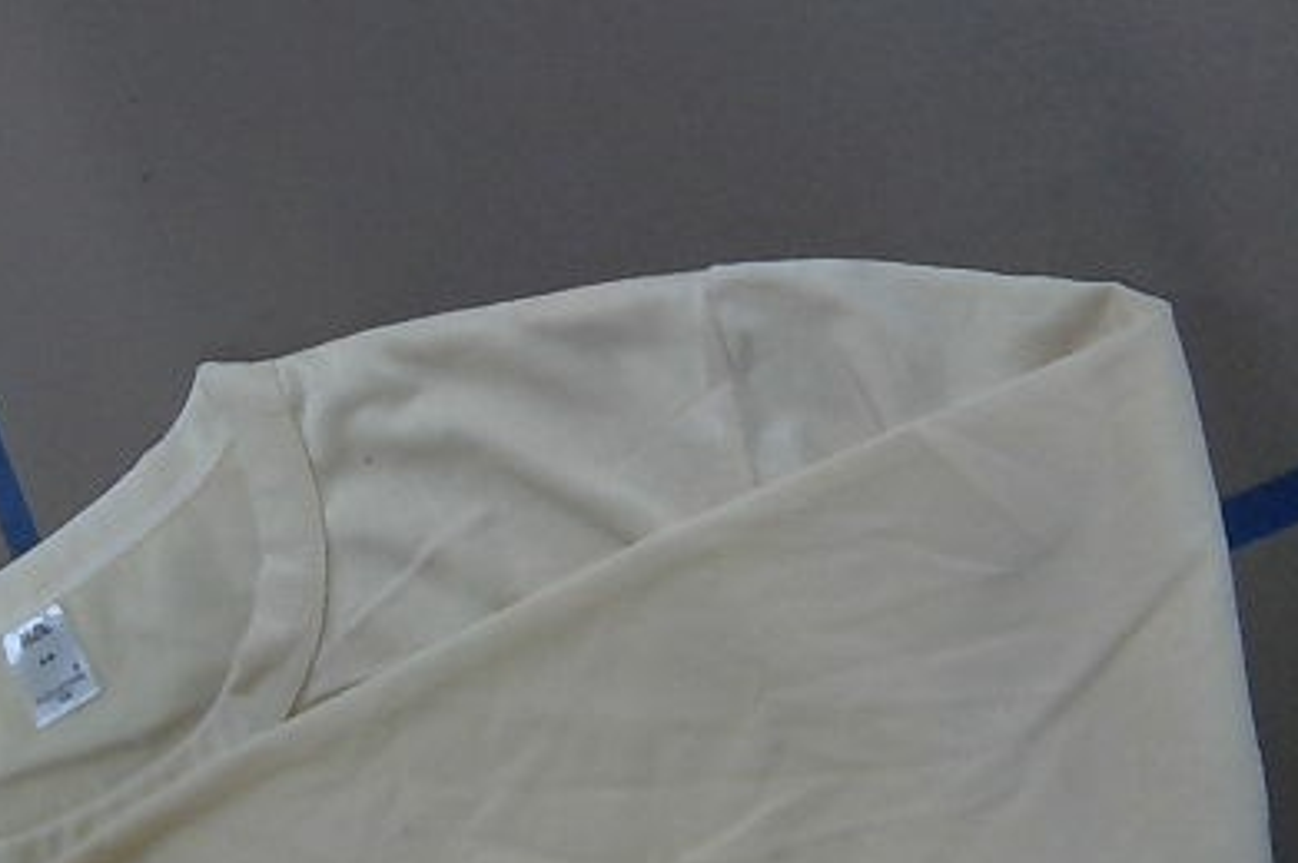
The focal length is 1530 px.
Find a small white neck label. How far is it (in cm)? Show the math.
Location: (41, 648)
Opposite edges: (27, 623), (72, 712)
Size in the image = √((72 - 27)² + (712 - 623)²) = 100 px
Actual size ≈ 2.6 cm
Distance from the camera = focal length · actual size / size in the image = 1530 · 2.6 / 100 = 39.8 cm
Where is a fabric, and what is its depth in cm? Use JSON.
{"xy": [778, 605], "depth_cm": 33.2}
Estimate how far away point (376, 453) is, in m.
0.370
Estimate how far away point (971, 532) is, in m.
0.317
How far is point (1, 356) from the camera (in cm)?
40.8
